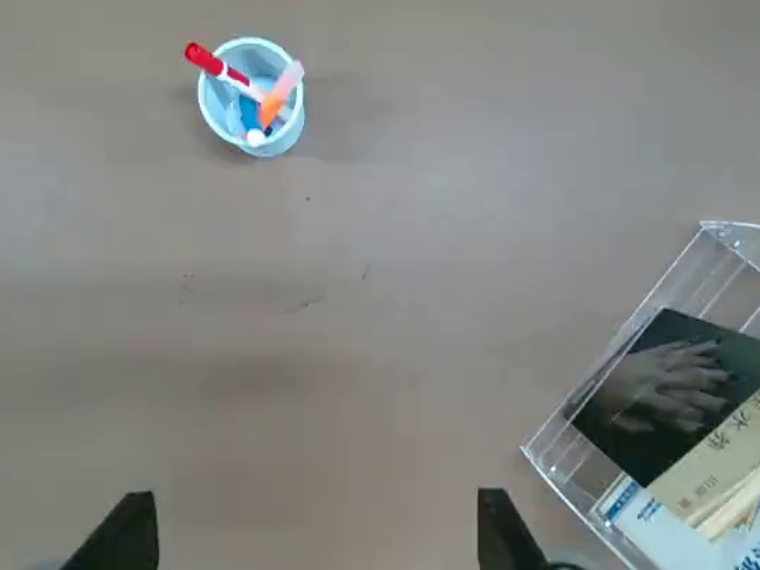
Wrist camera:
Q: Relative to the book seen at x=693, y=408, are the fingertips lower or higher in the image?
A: lower
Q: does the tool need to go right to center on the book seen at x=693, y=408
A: yes
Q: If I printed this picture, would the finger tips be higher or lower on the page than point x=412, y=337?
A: lower
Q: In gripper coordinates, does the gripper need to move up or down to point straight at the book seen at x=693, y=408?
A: down
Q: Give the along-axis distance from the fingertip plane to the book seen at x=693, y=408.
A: 12 in
